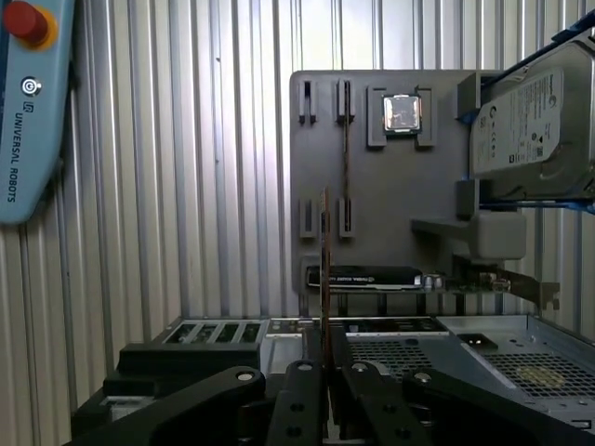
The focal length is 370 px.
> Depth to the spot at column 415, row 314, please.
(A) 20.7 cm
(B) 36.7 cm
(B) 36.7 cm
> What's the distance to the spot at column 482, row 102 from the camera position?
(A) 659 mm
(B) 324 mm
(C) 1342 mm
(B) 324 mm
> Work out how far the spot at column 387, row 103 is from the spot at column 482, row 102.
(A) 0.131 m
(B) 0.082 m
(B) 0.082 m
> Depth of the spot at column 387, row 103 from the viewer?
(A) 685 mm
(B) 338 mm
(B) 338 mm
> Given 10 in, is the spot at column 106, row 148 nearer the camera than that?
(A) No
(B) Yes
(A) No
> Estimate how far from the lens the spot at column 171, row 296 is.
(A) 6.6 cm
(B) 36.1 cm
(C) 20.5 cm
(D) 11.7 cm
(B) 36.1 cm
